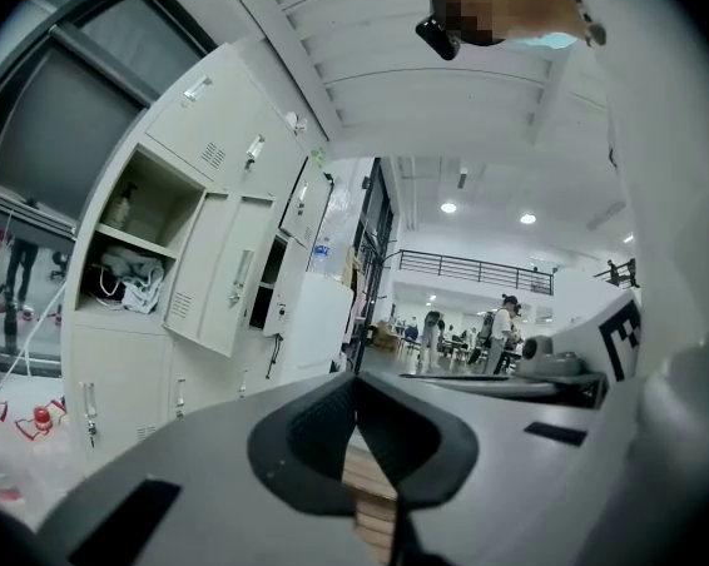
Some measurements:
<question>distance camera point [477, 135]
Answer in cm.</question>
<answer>119.1 cm</answer>
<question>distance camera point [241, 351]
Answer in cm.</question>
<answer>66.6 cm</answer>
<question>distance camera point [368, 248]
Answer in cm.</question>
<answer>431.8 cm</answer>
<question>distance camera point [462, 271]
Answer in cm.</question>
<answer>498.5 cm</answer>
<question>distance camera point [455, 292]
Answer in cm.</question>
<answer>498.7 cm</answer>
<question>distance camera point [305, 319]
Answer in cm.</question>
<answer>96.2 cm</answer>
